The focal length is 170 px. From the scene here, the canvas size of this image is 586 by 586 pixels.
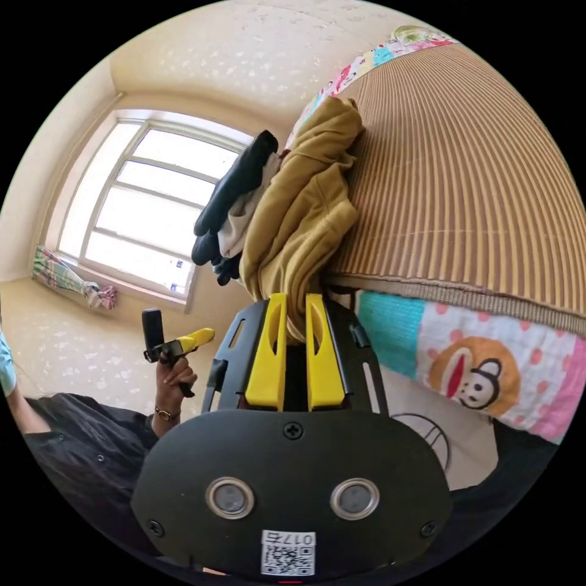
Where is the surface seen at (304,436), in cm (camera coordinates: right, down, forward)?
(0.4, 4.2, 4.2)

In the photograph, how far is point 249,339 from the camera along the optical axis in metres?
0.08

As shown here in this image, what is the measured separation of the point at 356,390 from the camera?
2.37 inches

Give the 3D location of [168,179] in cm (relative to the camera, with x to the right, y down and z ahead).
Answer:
(-114.6, -111.4, 110.9)

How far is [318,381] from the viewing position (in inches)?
2.58

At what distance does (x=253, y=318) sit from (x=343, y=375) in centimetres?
5.6

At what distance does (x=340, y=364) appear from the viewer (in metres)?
0.07

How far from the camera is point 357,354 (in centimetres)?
7.4

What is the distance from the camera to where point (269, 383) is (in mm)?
65

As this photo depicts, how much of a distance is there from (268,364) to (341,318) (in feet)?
0.15

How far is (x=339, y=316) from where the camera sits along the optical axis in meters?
0.10

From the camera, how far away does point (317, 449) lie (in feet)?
0.13

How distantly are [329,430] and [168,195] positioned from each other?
73.88 inches

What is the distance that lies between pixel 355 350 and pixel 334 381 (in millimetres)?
20

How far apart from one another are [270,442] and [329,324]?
0.06 meters

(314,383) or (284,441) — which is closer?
(284,441)

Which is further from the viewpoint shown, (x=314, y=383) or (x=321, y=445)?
(x=314, y=383)

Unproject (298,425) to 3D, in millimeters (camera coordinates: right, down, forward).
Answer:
(2, 40, 45)

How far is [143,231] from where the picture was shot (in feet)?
3.74
